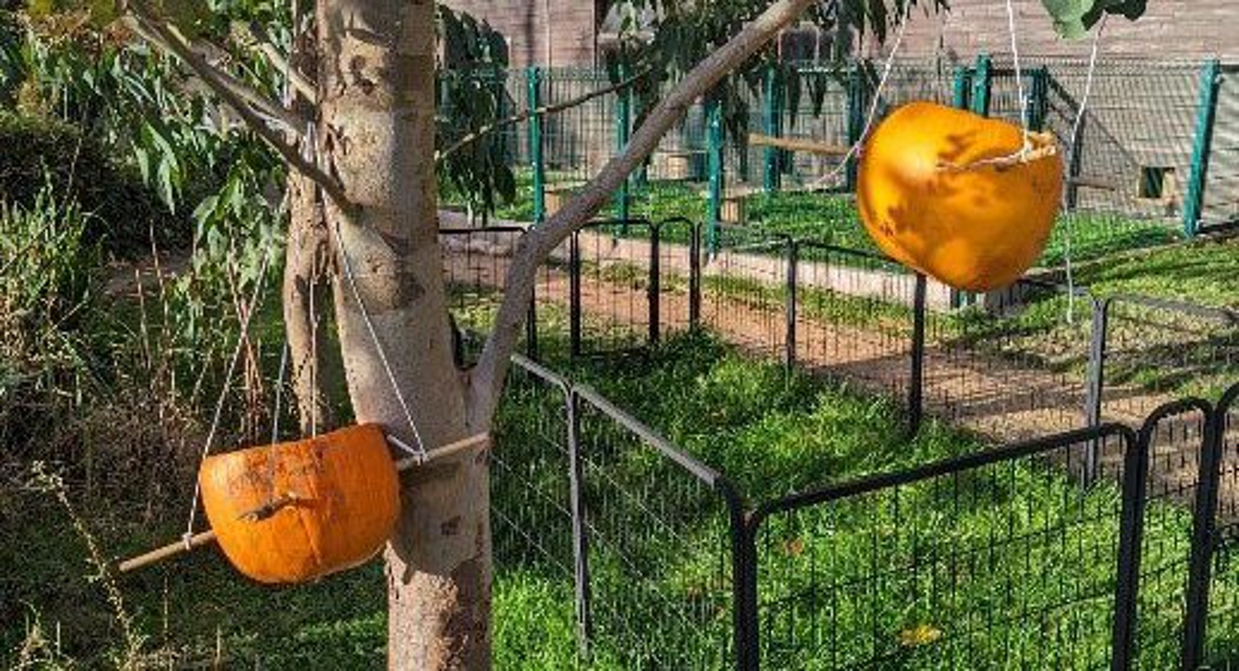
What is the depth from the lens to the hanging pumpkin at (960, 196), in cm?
168.9
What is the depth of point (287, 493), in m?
1.94
